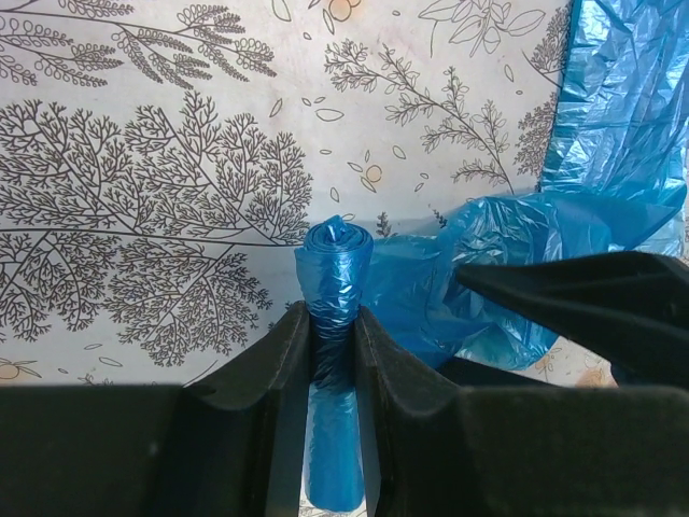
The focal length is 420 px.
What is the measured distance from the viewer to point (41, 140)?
0.421ft

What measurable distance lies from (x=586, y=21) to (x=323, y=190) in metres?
0.145

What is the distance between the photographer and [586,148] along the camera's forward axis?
0.221 metres

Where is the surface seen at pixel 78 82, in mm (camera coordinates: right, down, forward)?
(-78, -54, 126)

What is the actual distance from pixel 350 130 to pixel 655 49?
0.174m

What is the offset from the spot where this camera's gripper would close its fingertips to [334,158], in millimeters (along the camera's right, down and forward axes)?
(1, -59, 20)

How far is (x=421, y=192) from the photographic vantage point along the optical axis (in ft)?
0.633

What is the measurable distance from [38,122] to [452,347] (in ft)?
0.631

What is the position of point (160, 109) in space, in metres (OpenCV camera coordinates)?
(-0.058, -0.050, 0.138)

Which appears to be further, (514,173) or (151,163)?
(514,173)

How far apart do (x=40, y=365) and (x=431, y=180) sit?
6.89 inches

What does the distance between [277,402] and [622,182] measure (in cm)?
25.7

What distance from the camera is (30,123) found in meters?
0.125

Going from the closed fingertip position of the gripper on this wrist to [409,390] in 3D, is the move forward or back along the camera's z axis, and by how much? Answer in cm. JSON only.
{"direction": "back", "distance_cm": 7.5}

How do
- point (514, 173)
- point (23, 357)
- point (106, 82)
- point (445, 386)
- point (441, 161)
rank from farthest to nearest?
point (514, 173) → point (441, 161) → point (23, 357) → point (106, 82) → point (445, 386)

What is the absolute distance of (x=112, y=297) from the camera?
0.512ft

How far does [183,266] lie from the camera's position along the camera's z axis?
16.2 cm

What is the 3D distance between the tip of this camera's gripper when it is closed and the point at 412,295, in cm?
6.3

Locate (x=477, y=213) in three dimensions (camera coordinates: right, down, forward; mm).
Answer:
(69, -24, 205)

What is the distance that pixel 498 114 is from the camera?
0.193 meters

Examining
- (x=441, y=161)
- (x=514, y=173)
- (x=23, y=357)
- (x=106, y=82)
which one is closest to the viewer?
(x=106, y=82)

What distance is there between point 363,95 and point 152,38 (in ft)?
0.248

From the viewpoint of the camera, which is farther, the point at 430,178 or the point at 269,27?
the point at 430,178

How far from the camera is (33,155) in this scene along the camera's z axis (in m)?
0.129

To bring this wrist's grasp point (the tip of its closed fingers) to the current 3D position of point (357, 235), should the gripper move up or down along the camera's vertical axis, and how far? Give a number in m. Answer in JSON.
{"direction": "up", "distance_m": 0.026}

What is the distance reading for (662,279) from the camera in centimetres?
15.4

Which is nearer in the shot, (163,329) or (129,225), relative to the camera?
(129,225)
